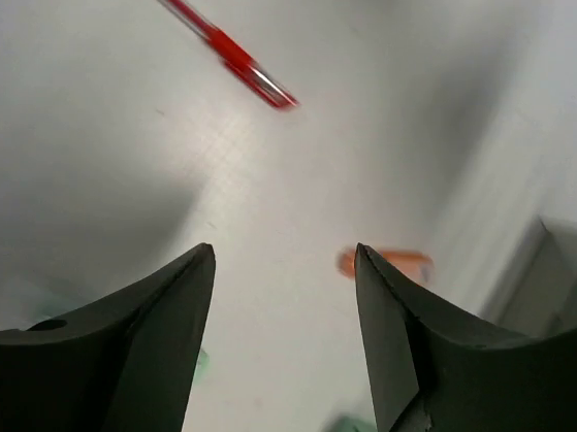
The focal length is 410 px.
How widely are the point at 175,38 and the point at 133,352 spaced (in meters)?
0.192

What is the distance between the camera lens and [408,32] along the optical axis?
0.956 ft

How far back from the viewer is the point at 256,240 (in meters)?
0.263

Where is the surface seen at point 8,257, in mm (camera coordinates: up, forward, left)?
(-21, 204, 139)

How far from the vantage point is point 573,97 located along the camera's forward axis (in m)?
0.396

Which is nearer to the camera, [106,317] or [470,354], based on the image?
[470,354]

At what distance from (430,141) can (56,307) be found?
278 millimetres

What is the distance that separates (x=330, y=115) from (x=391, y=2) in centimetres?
9.5

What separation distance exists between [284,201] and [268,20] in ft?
0.370

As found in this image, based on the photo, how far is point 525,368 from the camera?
0.044 metres

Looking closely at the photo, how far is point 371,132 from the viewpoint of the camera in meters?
0.290

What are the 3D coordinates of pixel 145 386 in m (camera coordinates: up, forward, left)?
(-0.036, 0.086, 0.030)

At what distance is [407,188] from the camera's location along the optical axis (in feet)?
1.029

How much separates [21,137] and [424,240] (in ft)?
0.927

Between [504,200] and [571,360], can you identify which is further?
[504,200]

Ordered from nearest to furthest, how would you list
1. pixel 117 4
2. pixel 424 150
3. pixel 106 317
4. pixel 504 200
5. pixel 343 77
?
pixel 106 317
pixel 117 4
pixel 343 77
pixel 424 150
pixel 504 200

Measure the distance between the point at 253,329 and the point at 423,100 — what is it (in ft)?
0.696

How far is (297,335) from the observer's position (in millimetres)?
289

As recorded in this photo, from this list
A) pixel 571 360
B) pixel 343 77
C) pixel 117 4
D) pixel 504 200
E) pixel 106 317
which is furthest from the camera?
pixel 504 200

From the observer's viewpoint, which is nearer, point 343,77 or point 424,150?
point 343,77

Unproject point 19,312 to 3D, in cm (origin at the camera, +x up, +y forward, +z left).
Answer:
(-4.9, 20.8, 13.6)

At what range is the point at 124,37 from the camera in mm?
211

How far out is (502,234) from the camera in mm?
375
